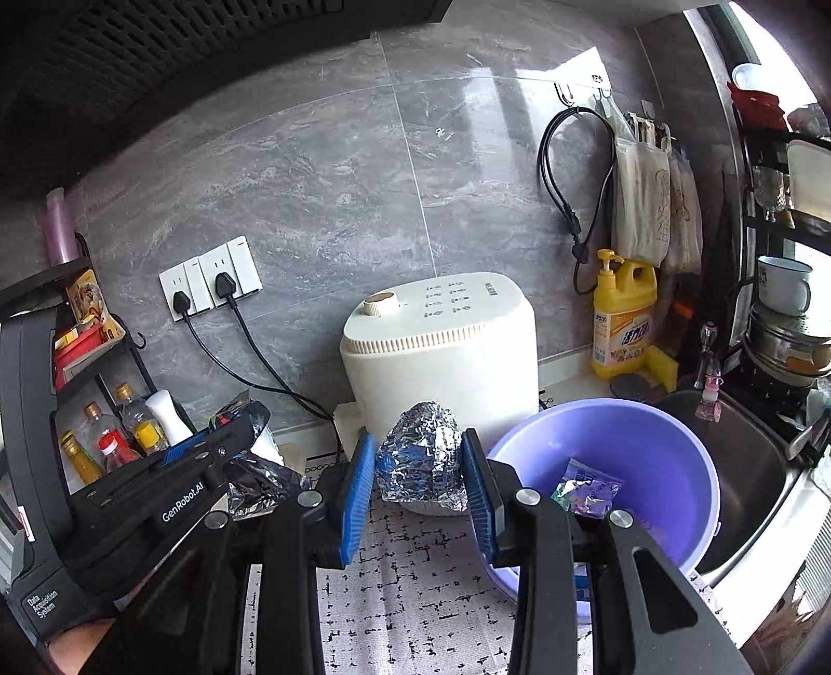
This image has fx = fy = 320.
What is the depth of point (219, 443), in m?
0.138
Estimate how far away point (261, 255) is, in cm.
41.6
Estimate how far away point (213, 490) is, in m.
0.099
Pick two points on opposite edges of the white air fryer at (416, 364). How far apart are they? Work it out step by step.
Real span ≈ 18.4 cm
Edges: (345, 368), (536, 359)
Span in pixels = sqrt((536 - 345)^2 + (368 - 359)^2) = 191 px
